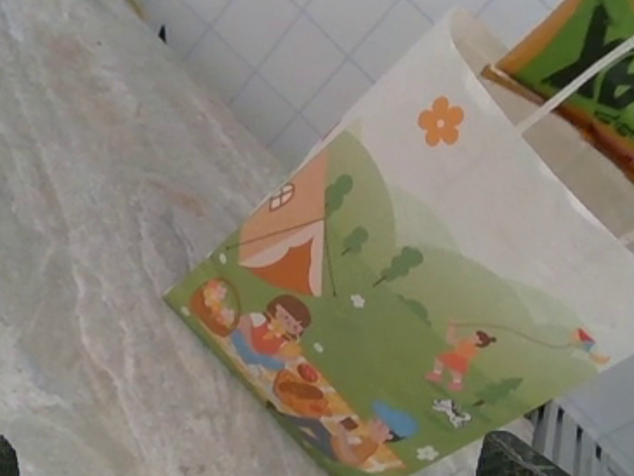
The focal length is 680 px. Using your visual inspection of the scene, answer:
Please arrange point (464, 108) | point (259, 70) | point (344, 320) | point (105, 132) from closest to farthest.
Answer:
point (464, 108) < point (344, 320) < point (105, 132) < point (259, 70)

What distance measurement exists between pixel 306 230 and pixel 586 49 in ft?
0.59

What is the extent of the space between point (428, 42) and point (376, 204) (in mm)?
93

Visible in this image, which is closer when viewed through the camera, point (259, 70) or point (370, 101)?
point (370, 101)

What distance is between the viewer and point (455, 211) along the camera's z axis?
367 millimetres

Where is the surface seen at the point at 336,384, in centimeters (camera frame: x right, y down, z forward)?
(1.2, 9.5, 44.6)

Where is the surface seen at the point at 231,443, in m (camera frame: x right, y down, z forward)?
(-0.058, 0.138, 0.455)

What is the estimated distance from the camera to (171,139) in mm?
630

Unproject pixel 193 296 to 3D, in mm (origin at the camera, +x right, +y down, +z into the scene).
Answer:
(-88, 41, 476)

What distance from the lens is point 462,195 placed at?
363 millimetres

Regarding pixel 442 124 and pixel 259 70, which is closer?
pixel 442 124

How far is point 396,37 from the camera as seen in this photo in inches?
28.54

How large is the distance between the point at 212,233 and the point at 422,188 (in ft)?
0.84

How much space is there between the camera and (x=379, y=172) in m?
0.39

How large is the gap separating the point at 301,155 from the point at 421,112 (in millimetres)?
448

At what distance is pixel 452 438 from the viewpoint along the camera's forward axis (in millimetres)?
443

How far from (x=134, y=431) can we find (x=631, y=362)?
56.5 centimetres

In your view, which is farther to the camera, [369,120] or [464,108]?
[369,120]

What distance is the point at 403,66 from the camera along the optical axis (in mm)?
386

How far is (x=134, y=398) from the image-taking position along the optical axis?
16.67 inches

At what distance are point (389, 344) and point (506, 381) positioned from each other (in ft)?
0.22

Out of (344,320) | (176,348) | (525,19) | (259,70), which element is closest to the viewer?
(344,320)

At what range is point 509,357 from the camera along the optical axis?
0.40 meters
